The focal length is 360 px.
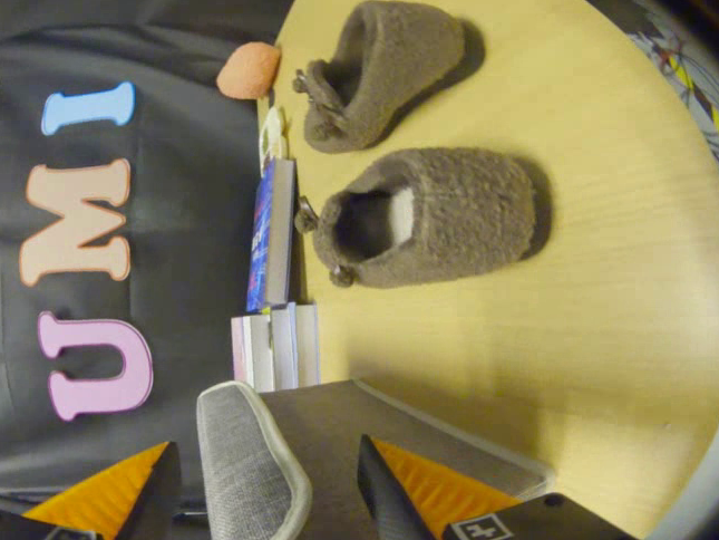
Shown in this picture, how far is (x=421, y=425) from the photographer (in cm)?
25.9

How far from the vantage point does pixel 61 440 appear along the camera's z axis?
2.101ft

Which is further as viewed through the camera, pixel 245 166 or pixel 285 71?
pixel 245 166

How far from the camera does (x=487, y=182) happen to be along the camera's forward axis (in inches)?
6.28

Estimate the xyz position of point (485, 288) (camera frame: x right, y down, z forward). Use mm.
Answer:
(83, 12, 230)

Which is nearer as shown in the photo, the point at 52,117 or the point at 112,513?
the point at 112,513

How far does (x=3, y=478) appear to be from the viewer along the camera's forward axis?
507mm

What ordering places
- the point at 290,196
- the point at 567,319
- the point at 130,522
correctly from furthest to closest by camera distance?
the point at 290,196 > the point at 567,319 > the point at 130,522

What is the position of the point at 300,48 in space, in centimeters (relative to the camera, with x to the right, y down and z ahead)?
(-7.4, -46.9, 55.1)

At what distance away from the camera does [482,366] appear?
0.230 meters

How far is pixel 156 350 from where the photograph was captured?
2.633 ft

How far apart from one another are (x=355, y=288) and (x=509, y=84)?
305 mm

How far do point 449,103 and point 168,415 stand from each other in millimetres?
980

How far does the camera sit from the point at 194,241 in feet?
2.881

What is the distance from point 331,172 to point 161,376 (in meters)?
0.735

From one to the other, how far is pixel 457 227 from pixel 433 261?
0.076ft

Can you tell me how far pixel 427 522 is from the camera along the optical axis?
2.89 inches

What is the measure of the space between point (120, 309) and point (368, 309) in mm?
714

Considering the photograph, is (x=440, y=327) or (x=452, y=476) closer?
(x=452, y=476)

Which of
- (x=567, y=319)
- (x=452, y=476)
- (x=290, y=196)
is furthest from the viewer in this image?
(x=290, y=196)

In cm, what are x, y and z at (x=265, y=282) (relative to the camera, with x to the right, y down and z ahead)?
(-13.9, 2.1, 53.4)

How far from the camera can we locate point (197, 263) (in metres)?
0.876

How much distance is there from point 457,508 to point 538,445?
123mm
